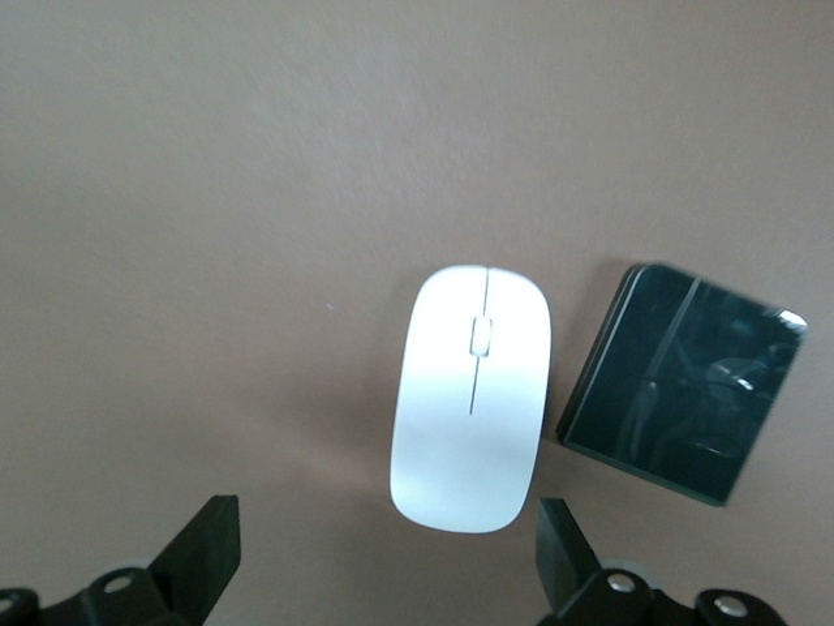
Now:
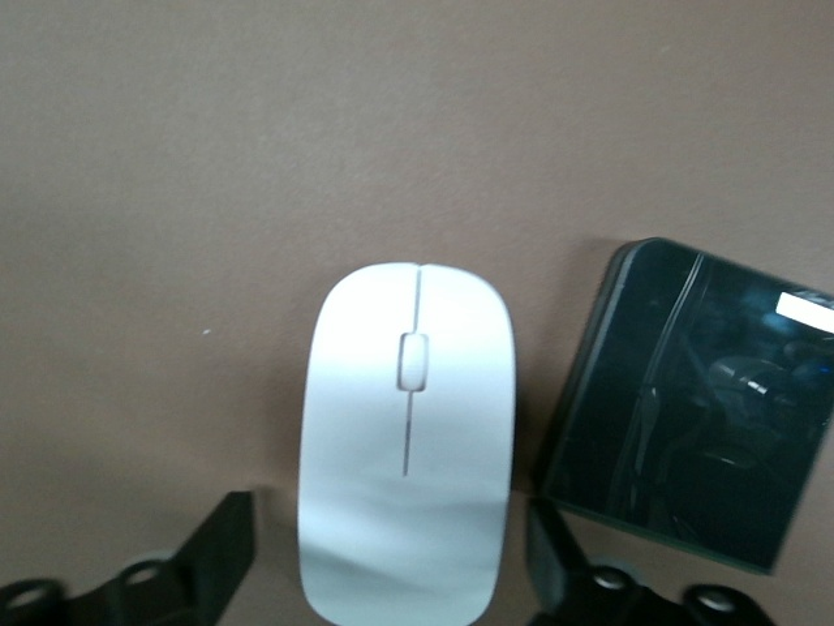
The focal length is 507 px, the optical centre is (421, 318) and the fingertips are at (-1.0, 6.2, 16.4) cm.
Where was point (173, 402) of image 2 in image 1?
[303, 356]
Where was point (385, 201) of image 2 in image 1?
[463, 220]
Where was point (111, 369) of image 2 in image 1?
[259, 330]
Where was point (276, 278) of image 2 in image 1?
[383, 272]
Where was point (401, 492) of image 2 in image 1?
[466, 426]
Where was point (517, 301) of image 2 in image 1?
[555, 300]
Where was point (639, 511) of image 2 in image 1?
[639, 463]
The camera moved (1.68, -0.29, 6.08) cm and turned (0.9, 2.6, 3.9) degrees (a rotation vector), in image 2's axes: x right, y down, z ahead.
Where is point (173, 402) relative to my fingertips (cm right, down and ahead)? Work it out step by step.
Same point in image 1: (303, 356)
Lens distortion: small
Without the rotation = (303, 356) rotated by (-0.9, -2.6, -3.9) degrees = (281, 373)
Shift in x = 281 − 173 = 108 px
Pixels from centre = 281 − 421 = -140 px
Depth = (focal length × move right − pixels from centre × move ahead) / shift = (507 × 1.68 − (-140) × 6.08) / 108 = (851.76 − (-851.2)) / 108 = 1702.96 / 108 = 15.8 cm
Right of the camera = (x − centre x) × depth / focal length = (173 − 421) × 15.8 / 507 = -7.7 cm
Down from the camera = (y − centre y) × depth / focal length = (402 − 318) × 15.8 / 507 = 2.6 cm
From the fingertips = (right, down, depth) − fingertips = (-7.7, 2.6, 15.8) − (-1.0, 6.2, 16.4) = (-6.7, -3.6, -0.6) cm
If I closed now, would that point be between the fingertips? no
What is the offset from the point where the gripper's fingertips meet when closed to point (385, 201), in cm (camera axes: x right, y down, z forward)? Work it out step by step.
Same point in image 1: (463, 220)
Lens distortion: small
Without the rotation = (463, 220) rotated by (-0.9, -2.6, -3.9) degrees = (433, 227)
Shift in x = 433 − 385 = 48 px
Pixels from centre = 433 − 421 = 12 px
Depth = (focal length × move right − pixels from centre × move ahead) / shift = (507 × 1.68 − 12 × 6.08) / 48 = (851.76 − 72.96) / 48 = 778.8 / 48 = 16.2 cm
Right of the camera = (x − centre x) × depth / focal length = (385 − 421) × 16.2 / 507 = -1.2 cm
Down from the camera = (y − centre y) × depth / focal length = (201 − 318) × 16.2 / 507 = -3.7 cm
From the fingertips = (right, down, depth) − fingertips = (-1.2, -3.7, 16.2) − (-1.0, 6.2, 16.4) = (-0.2, -9.9, -0.2) cm
If I closed now, would that point be between the fingertips? no
